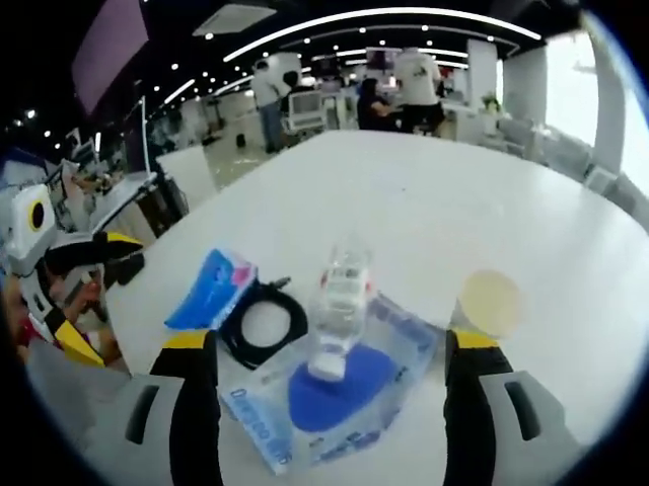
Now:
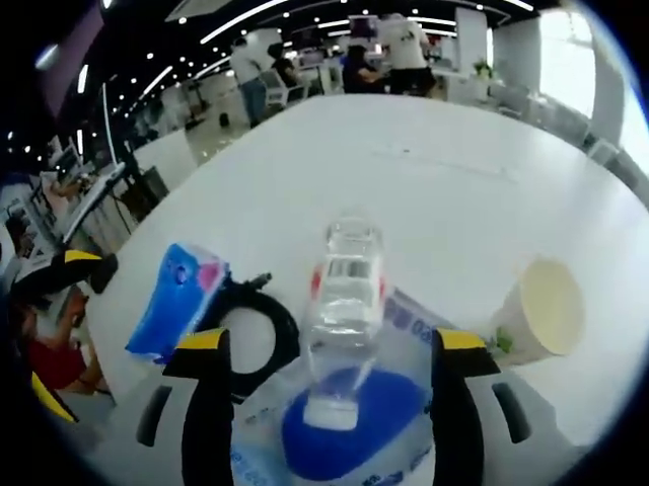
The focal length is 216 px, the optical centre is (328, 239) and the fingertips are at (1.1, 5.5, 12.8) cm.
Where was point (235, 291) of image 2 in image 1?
[260, 289]
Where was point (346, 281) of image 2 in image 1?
[342, 281]
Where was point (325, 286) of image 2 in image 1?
[328, 284]
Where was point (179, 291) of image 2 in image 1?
[216, 285]
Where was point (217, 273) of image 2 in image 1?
[248, 275]
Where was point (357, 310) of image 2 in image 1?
[348, 300]
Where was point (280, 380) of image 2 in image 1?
[291, 350]
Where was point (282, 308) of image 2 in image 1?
[296, 303]
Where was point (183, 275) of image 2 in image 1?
[220, 274]
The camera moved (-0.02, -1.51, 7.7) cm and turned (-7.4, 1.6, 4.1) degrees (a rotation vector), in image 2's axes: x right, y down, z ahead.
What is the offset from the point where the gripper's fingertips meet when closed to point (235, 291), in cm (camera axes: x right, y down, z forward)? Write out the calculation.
Same point in image 1: (260, 289)
Lens distortion: small
With the camera's turn undone = (260, 289) rotated by (7.4, -1.6, -4.1) degrees = (258, 265)
Shift in y = 265 - 291 = -26 px
Pixels from centre = 265 - 239 = 26 px
Depth = (focal length * move down - pixels from centre * move ahead) / shift = (216 * (-1.51) - 26 * 7.7) / (-26) = (-326.16 - 200.2) / (-26) = -526.36 / (-26) = 20.2 cm
Right of the camera: about -9.5 cm
Down from the camera: about 5.3 cm
Offset = (right, down, depth) - fingertips = (-9.5, 5.3, 20.2) - (1.1, 5.5, 12.8) = (-10.6, -0.2, 7.4) cm
Would the fingertips close on that exact spot? no
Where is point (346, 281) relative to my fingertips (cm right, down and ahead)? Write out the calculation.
Same point in image 1: (342, 281)
Lens distortion: small
With the camera's turn undone = (342, 281) rotated by (7.4, -1.6, -4.1) degrees = (338, 252)
Shift in y = 252 - 281 = -29 px
Pixels from centre = 252 - 239 = 13 px
Depth = (focal length * move down - pixels from centre * move ahead) / shift = (216 * (-1.51) - 13 * 7.7) / (-29) = (-326.16 - 100.1) / (-29) = -426.26 / (-29) = 14.7 cm
Right of the camera = (x - centre x) * depth / focal length = (346 - 328) * 14.7 / 216 = 1.2 cm
Down from the camera = (y - centre y) * depth / focal length = (281 - 239) * 14.7 / 216 = 2.9 cm
Offset = (right, down, depth) - fingertips = (1.2, 2.9, 14.7) - (1.1, 5.5, 12.8) = (0.1, -2.6, 1.9) cm
Would the fingertips close on that exact spot? no
